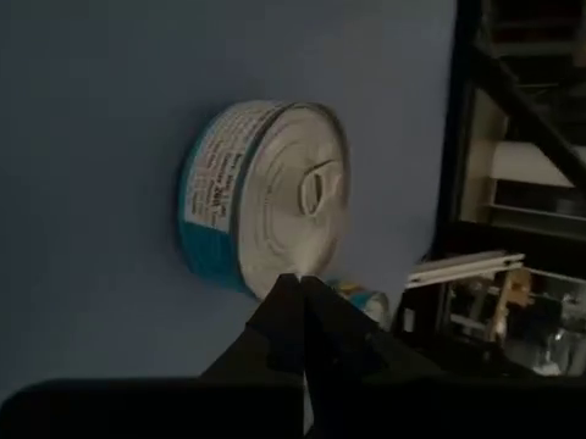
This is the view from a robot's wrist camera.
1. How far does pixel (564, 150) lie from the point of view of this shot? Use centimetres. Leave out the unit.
43.2
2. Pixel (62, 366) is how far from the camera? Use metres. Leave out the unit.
0.126
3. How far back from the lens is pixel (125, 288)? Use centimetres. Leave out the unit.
14.1
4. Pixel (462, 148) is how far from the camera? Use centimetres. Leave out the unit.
49.7
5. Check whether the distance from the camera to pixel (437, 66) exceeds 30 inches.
no
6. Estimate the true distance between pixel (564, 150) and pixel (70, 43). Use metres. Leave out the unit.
0.476
